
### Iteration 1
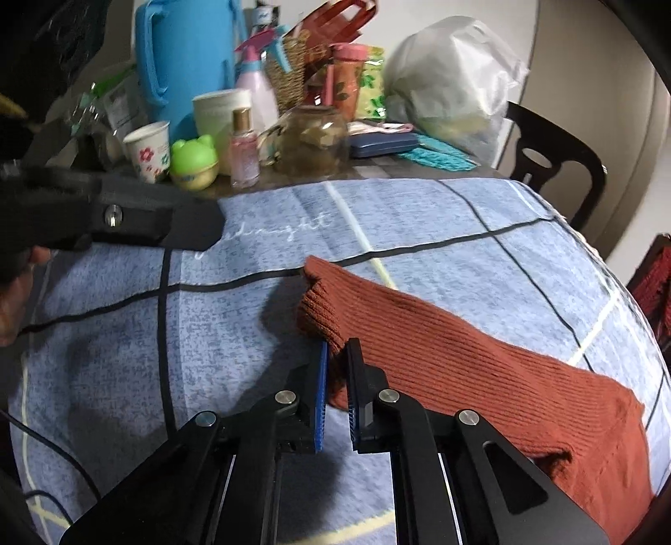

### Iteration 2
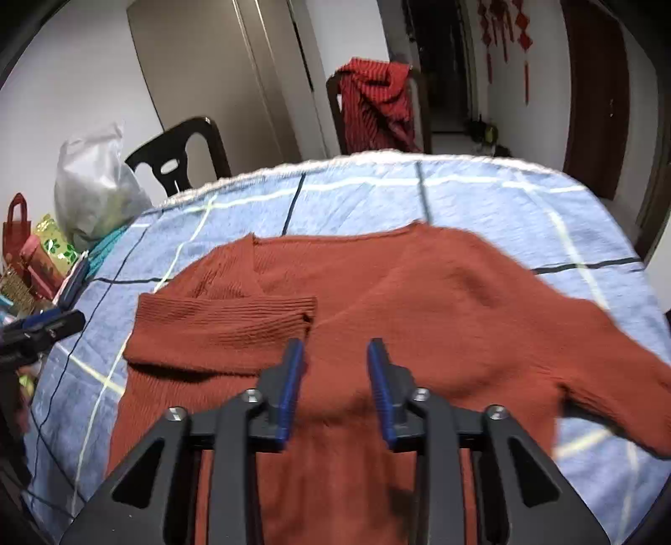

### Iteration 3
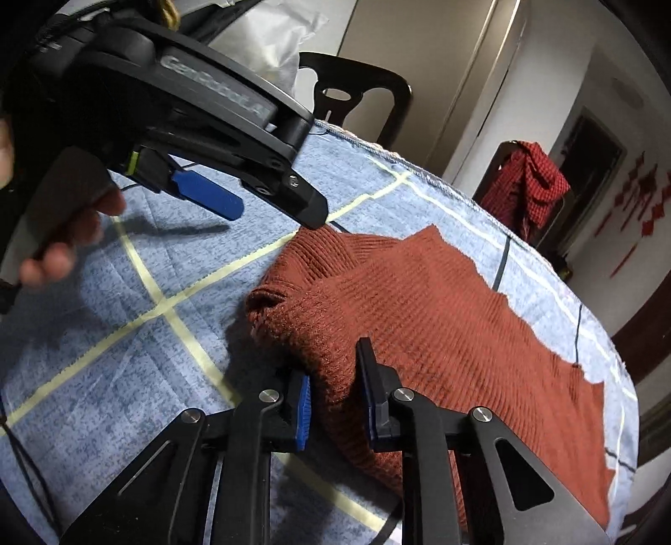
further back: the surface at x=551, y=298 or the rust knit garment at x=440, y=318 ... The surface at x=551, y=298
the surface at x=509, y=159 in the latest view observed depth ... 73 cm
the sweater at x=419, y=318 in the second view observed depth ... 17 cm
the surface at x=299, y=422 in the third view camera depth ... 7 cm
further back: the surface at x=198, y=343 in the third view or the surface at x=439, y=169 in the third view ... The surface at x=439, y=169 in the third view
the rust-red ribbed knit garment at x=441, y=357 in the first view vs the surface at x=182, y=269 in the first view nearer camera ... The rust-red ribbed knit garment at x=441, y=357 in the first view
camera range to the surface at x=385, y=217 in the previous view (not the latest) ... 27 cm
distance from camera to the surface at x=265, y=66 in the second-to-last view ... 65 cm
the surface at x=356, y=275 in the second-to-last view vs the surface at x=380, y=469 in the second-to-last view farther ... The surface at x=356, y=275 in the second-to-last view
